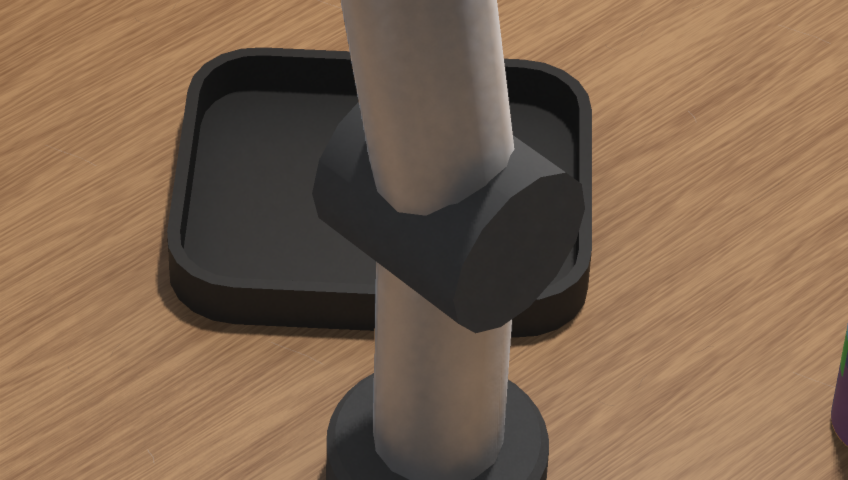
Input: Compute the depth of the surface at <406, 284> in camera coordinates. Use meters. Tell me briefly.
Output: Somewhere near 1.22 metres.
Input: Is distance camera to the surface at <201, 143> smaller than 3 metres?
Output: yep
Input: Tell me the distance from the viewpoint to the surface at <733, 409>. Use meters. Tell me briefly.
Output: Somewhere near 1.40 metres.
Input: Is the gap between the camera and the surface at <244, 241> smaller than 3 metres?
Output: yep
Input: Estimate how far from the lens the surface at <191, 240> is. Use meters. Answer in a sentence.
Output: That's 1.47 metres.
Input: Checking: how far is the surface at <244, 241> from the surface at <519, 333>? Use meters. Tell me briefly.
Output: About 0.15 metres, straight-line.
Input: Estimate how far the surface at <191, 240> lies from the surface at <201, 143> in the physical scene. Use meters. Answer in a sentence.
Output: The distance is about 0.07 metres.
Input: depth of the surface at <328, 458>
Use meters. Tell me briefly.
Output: 1.33 metres or so.
